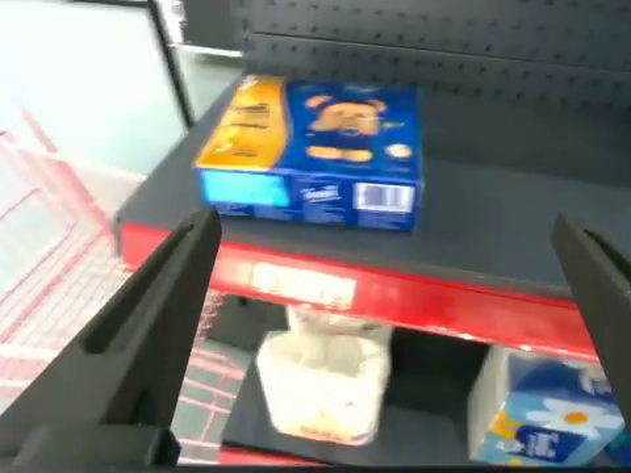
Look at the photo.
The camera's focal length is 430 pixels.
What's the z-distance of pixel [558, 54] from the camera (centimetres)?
44.5 centimetres or so.
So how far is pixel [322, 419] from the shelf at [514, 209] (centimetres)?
Straight line: 37.7 centimetres.
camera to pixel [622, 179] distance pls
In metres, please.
Approximately 0.372 metres.
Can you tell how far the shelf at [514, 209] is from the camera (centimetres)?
I'd say 34.2 centimetres.
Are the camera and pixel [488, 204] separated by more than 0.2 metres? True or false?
True.
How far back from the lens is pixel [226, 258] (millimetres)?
Maybe 330 millimetres.
